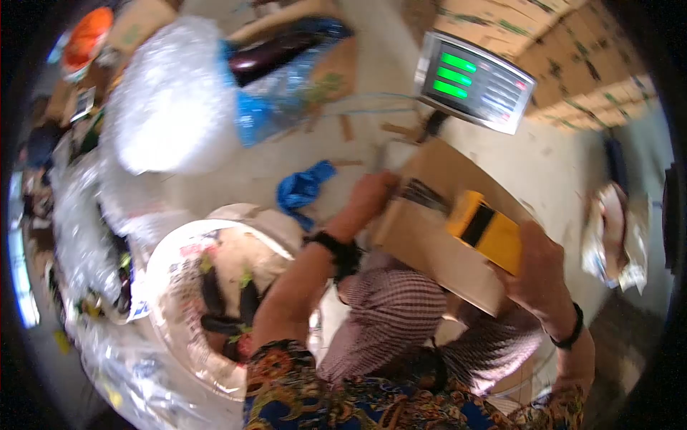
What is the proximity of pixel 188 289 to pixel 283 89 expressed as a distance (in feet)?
2.501

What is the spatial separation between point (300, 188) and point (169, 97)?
473mm

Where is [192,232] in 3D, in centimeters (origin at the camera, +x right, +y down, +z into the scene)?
(-46.4, 4.3, 55.6)

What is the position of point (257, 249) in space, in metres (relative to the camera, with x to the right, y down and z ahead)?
(-0.284, 0.101, 0.677)

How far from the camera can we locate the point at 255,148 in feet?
2.100

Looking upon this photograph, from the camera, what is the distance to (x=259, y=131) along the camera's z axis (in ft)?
1.619

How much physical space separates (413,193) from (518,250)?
0.534 feet

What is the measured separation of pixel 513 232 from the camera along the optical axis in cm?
20.6

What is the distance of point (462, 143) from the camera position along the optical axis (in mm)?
660

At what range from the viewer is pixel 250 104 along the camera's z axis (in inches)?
16.19

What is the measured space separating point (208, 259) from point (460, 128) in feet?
3.345

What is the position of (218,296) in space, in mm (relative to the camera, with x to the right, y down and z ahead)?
(-475, 294, 695)

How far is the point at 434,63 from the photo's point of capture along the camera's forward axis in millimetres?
295

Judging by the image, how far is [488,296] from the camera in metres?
0.289

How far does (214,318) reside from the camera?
2.238 ft

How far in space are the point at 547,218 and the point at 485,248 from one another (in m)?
0.862

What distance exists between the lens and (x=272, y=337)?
25.7 centimetres
